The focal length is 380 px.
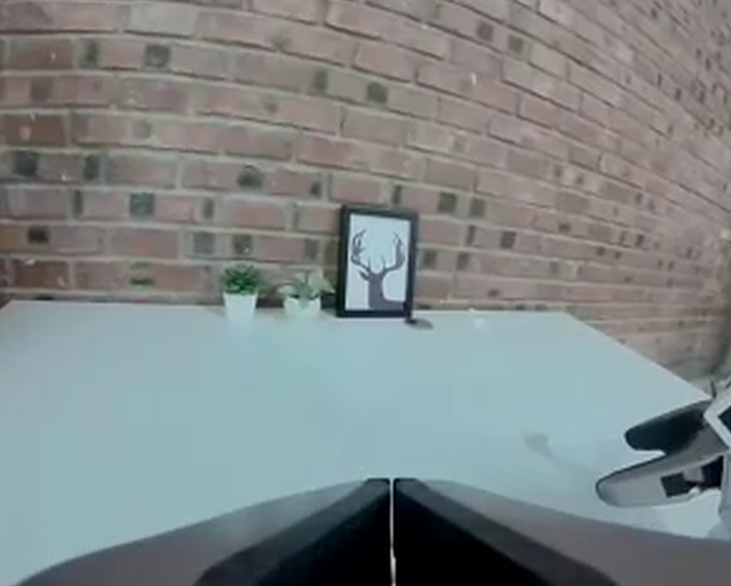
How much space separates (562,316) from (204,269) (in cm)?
83.4

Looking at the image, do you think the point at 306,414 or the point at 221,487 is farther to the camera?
the point at 306,414

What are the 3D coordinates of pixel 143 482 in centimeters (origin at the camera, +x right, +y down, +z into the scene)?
(-19.0, 15.9, 27.8)

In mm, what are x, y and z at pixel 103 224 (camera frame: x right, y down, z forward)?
(-424, -113, 547)

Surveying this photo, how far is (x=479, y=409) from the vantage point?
1.518ft

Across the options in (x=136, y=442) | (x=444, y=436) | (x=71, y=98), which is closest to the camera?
(x=136, y=442)

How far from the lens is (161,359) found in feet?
1.517

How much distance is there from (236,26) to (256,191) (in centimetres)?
26.8

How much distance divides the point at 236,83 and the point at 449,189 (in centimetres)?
43.3

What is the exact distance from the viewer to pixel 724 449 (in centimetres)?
18.7

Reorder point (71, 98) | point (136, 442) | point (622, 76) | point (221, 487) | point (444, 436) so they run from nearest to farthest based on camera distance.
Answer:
point (221, 487) → point (136, 442) → point (444, 436) → point (71, 98) → point (622, 76)

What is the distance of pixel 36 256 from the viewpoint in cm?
52.0

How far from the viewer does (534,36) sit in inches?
26.30

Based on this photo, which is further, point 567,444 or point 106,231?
point 106,231

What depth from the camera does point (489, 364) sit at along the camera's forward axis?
58.9cm

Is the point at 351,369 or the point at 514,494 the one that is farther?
the point at 351,369

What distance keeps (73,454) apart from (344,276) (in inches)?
19.03

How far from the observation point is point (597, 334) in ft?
2.662

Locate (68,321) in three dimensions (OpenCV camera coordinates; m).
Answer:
(-0.455, 0.042, 0.502)

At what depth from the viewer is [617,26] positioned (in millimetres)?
719

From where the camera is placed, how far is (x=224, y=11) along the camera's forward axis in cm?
49.6

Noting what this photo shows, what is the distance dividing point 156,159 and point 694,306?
1.902 metres

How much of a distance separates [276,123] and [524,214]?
1.855 ft
